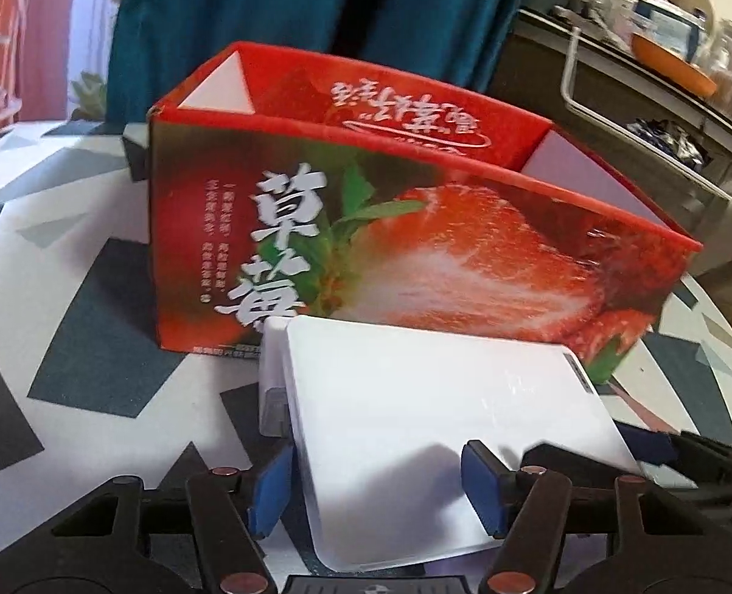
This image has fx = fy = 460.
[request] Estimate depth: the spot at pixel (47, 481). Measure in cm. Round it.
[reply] That's 15 cm.
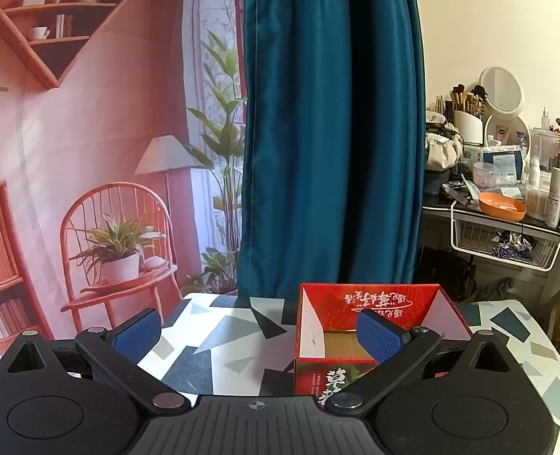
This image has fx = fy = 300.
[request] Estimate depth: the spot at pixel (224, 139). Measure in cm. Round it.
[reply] That's 115 cm.
